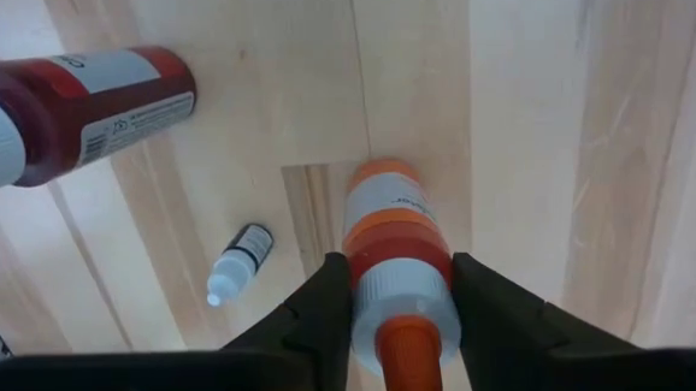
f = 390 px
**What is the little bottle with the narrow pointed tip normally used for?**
Dispensing liquid in drops

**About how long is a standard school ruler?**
A standard school ruler is about 30 centimetres long.

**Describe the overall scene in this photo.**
A black gripper is around an orange and white bottle above a light wooden surface. To the left are a dark red bottle with a white cap and a small pale bottle with a dark label. The dark red bottle is partly cut off by the edge of the photo.

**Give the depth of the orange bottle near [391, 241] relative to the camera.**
approx. 10.3 cm

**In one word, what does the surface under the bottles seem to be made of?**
Wood

